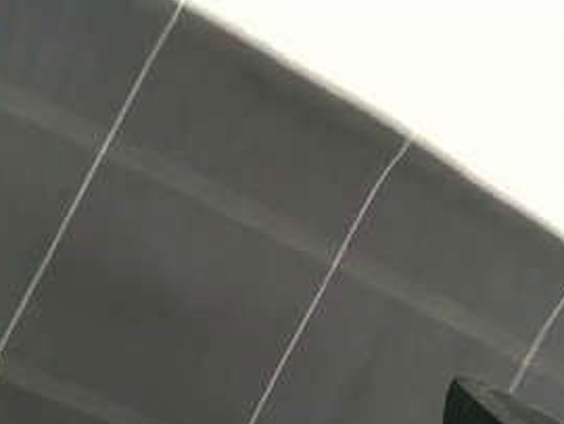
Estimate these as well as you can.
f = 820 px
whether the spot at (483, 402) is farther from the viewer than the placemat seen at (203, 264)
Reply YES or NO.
NO.
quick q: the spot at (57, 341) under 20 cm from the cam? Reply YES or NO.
NO.
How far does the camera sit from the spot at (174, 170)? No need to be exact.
It's 30 cm away.
